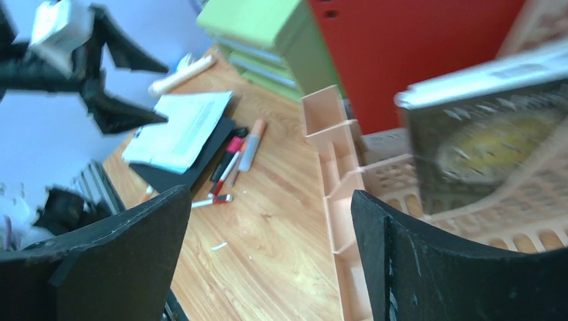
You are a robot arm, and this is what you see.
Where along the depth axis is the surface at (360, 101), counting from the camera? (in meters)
The depth is 0.319 meters.

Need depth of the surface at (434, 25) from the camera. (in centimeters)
That's 23.2 centimeters.

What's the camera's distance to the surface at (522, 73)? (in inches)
That's 7.6 inches.

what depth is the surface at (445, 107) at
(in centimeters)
The surface at (445, 107) sits about 21.0 centimeters away.

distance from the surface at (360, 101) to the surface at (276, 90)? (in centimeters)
It comes to 34.2 centimeters.

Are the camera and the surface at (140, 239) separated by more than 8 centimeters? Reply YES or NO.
YES

